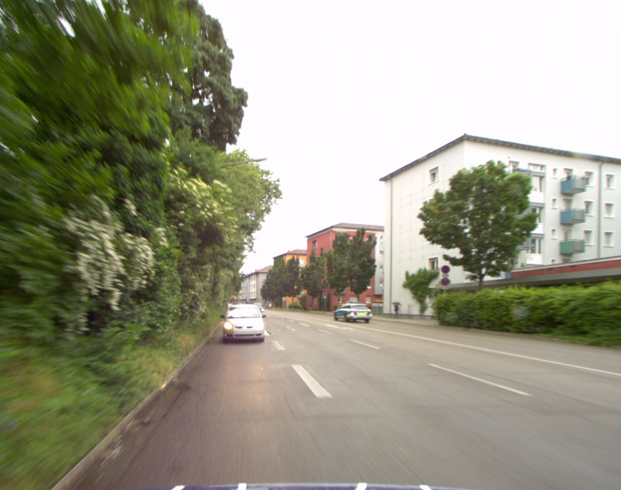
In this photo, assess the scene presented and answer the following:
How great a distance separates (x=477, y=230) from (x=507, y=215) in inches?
61.5

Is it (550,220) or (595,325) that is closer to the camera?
(595,325)

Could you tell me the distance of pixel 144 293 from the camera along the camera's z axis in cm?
683

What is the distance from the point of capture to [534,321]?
62.2 ft

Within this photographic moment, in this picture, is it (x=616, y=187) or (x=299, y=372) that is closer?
(x=299, y=372)

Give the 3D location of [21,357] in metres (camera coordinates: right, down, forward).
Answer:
(-3.25, 1.22, 3.32)

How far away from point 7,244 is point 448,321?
25652 millimetres

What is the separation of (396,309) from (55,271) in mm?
35965

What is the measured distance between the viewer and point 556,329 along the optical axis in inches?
723

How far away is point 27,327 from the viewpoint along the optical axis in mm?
3173

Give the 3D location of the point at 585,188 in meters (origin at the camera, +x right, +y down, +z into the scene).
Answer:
(23.76, -4.47, 38.50)

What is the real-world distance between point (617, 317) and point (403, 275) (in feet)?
78.2

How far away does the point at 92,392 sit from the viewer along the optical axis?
162 inches

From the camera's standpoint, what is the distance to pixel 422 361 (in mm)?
9998

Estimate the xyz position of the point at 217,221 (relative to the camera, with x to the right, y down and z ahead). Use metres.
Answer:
(-3.07, -0.75, 11.35)

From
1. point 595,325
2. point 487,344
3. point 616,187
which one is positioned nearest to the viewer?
point 487,344

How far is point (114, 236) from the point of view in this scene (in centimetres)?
542

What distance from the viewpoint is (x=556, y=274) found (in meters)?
24.9

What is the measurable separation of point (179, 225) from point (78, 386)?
7602 mm

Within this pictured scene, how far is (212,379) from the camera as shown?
7.25m

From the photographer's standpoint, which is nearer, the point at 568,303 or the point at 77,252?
the point at 77,252

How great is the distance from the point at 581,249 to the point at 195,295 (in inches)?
1471

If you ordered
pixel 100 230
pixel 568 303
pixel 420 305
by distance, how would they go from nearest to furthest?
pixel 100 230 < pixel 568 303 < pixel 420 305
